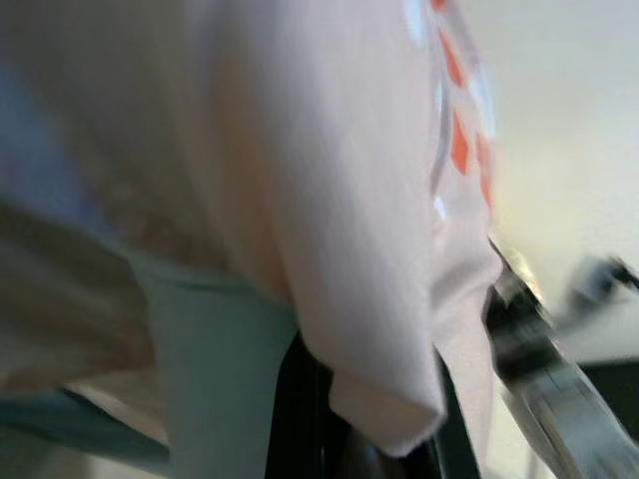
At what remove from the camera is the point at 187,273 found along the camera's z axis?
0.311 ft

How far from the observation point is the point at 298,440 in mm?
62

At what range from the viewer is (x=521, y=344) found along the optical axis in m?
0.259

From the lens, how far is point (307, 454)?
0.061 meters

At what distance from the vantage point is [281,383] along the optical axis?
66 millimetres

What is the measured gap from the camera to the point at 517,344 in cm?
25.9

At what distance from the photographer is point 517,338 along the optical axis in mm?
260

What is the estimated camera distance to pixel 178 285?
96mm

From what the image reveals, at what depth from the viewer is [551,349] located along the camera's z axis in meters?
0.259
